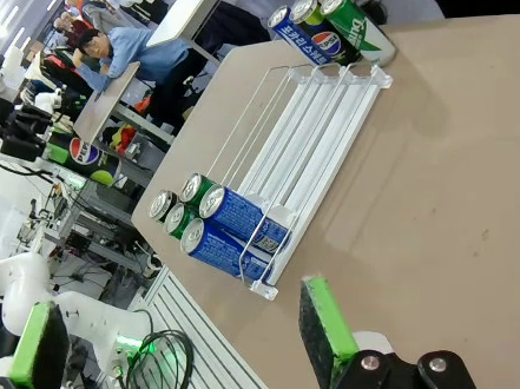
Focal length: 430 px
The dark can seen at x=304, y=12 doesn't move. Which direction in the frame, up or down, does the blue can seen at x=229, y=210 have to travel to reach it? Up
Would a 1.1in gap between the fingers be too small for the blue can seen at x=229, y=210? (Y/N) Y
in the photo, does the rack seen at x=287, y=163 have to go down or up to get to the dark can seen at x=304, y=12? Up
